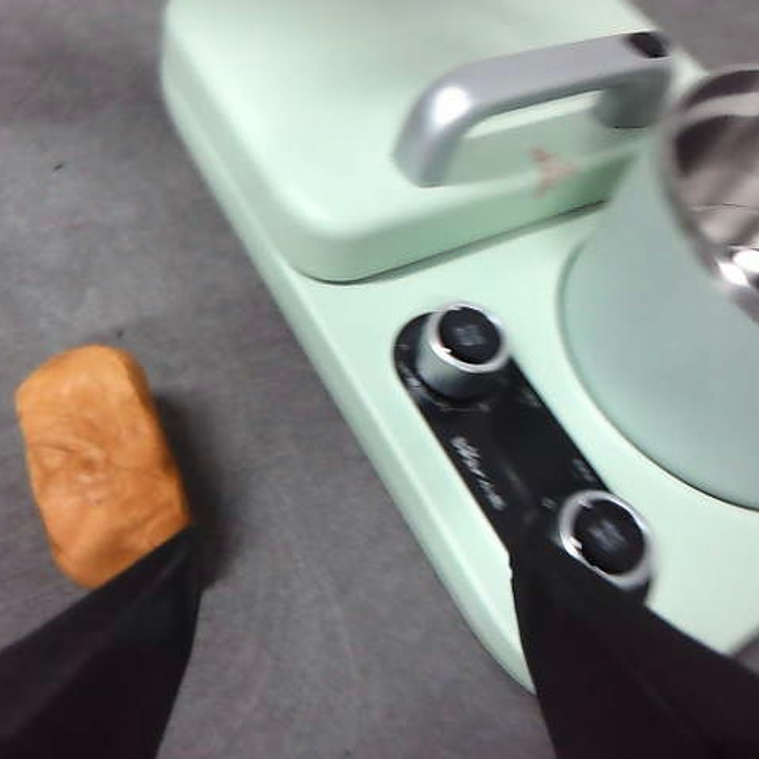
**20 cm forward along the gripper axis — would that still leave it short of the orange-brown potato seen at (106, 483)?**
No

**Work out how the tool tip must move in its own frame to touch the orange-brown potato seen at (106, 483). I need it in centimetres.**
The gripper should go 8.7 cm left, 5.1 cm down and 11.3 cm forward.

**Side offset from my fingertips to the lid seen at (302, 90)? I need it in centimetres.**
Just about 2.3 cm left.

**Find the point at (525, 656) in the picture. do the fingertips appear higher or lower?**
In the picture, the fingertips appear higher than the point at (525, 656).

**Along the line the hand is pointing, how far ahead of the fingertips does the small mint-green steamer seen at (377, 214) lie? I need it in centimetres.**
Something like 17.8 cm.

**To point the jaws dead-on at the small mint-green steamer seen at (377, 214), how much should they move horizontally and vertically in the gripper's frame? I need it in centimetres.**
It's 0.8 cm right and 3.1 cm up.

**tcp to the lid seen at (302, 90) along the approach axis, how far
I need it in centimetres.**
22.3 cm.

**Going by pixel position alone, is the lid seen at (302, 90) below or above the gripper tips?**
In the picture, the lid seen at (302, 90) is above the gripper tips.

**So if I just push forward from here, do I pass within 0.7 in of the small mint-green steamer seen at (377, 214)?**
No

